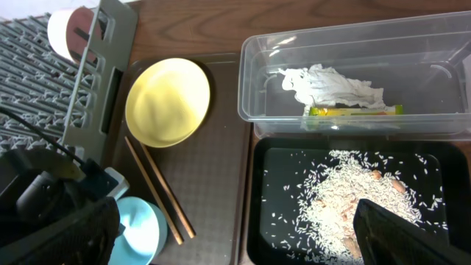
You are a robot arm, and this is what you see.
Determine if the end effector, advanced 10cm along its pointing direction, would still be short of the shallow black tray seen at (445, 158).
A. Yes
B. No

A

Determine if the end effector, advanced 20cm along its pointing direction, would still be short of the white tissue seen at (322, 87).
A. No
B. Yes

B

Determine if the end effector, advanced 20cm along its pointing direction, would still be short of the yellow plate seen at (167, 102).
A. Yes
B. No

A

Could you work out how far sideways the hand needs to shift to line up with the white tissue seen at (322, 87)?
A. right: 14cm
B. left: 14cm

A

Before grasping the yellow plate seen at (167, 102), does the gripper need to go left?
A. Yes
B. No

A

Does the end effector have to travel left to line up with the shallow black tray seen at (445, 158)?
A. No
B. Yes

A

